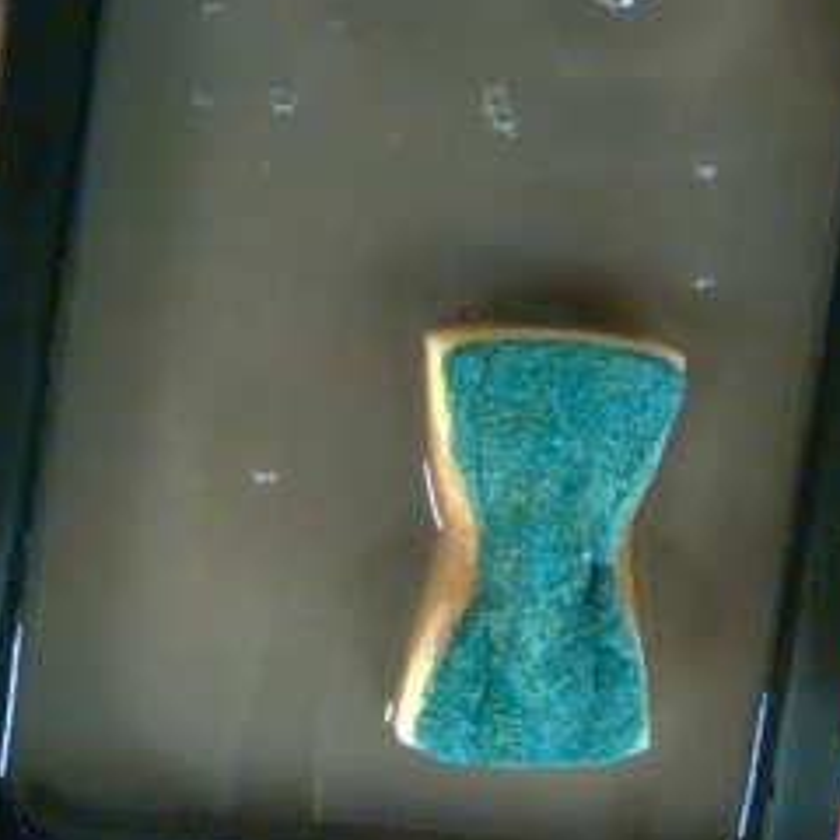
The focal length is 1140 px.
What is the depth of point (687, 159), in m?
0.261
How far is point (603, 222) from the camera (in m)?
0.259
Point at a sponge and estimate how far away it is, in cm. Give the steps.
Position in the image: (544, 547)
Opposite edges: (516, 769), (558, 330)
Size in the image = sqrt((558 - 516)**2 + (769 - 330)**2) = 441 px
Actual size ~ 9.7 cm
Distance from the camera = focal length * actual size / size in the image = 1140 * 9.7 / 441 = 25.1 cm
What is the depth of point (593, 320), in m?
0.261
